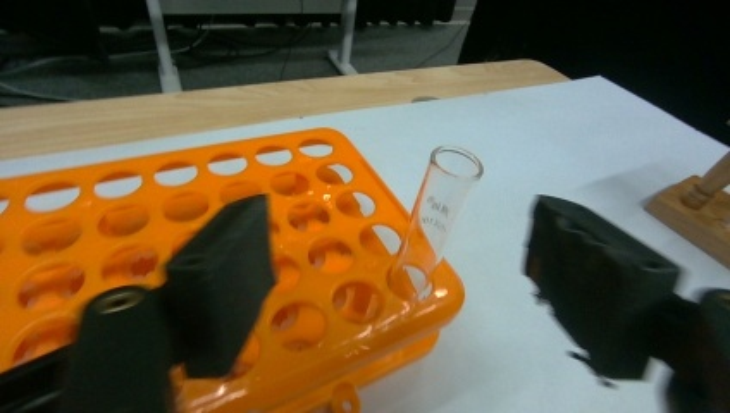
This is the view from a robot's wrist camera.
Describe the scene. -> An orange rack with rows of round holes sits on a white surface, with one clear glass tube standing in a corner hole. Dark gripper fingers reach in from the left and right, and part of a wooden object shows at the right edge. A light wooden edge and a dim floor are visible behind.
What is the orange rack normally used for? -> It is normally used to hold test tubes upright and keep them organised.
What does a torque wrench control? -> How tightly a fastener is turned
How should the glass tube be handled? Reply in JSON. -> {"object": "glass tube", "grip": "gentle, on the sides", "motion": "lift slowly and straight along its axis", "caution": "fragile, avoid squeezing hard or knocking it"}
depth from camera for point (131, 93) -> 1.377 m.
